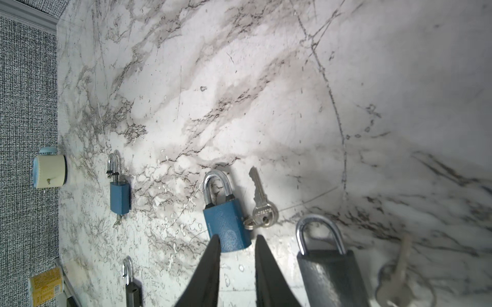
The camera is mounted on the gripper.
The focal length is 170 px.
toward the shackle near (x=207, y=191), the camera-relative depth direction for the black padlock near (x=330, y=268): farther
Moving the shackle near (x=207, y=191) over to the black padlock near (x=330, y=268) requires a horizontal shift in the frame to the right.
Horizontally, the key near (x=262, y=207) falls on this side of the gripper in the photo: right
